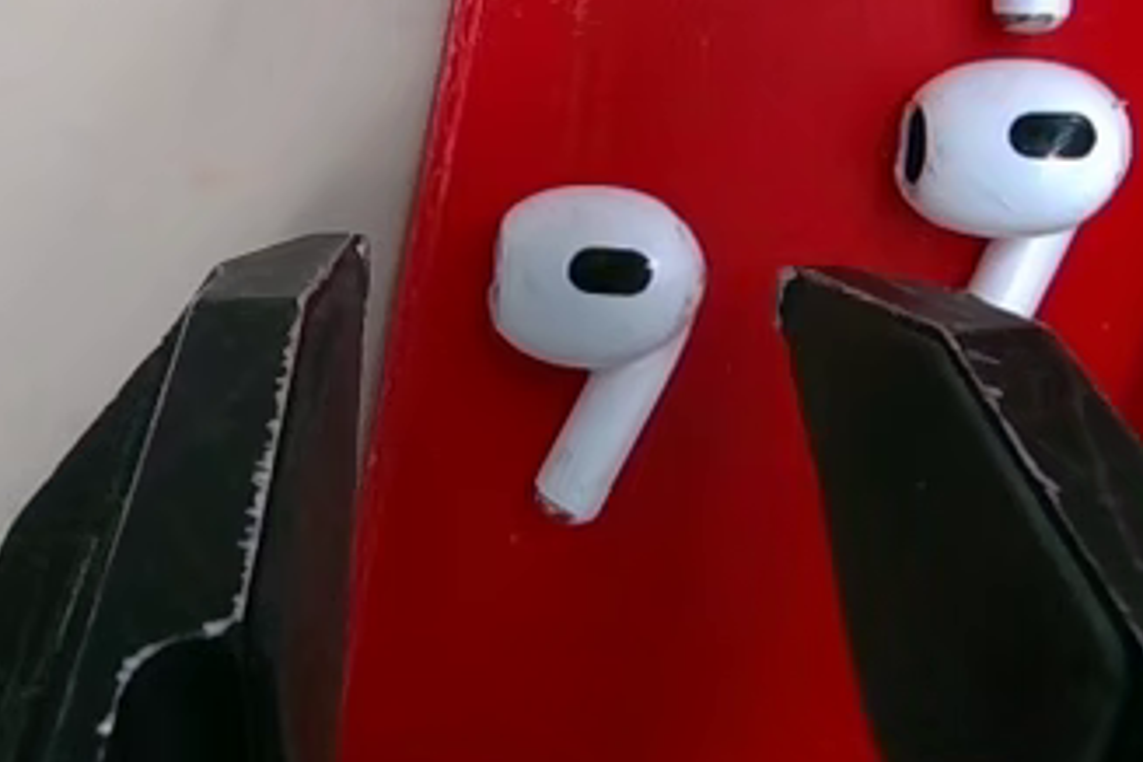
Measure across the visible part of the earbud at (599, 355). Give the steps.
True size ≈ 1.5 cm
Edges: (495, 320), (664, 377)
Size in pixels = √((664 - 495)² + (377 - 320)²) = 178 px
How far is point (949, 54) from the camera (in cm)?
11.5
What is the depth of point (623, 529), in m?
0.121
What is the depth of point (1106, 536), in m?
0.067
